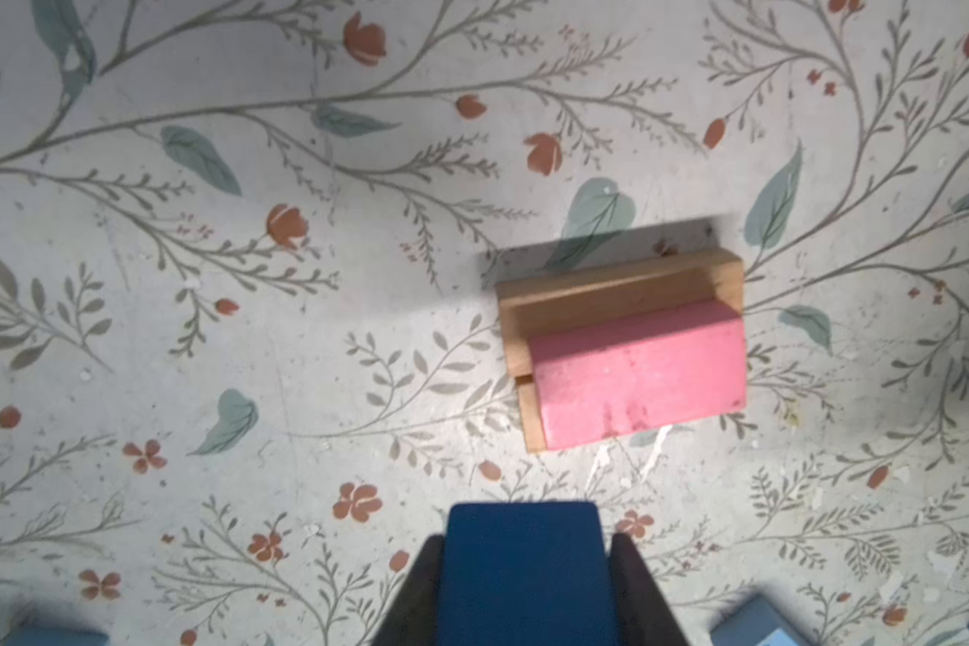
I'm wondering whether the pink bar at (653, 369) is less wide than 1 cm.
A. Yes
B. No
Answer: B
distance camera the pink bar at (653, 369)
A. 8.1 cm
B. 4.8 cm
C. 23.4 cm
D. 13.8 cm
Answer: D
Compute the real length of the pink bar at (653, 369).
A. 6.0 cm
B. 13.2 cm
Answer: A
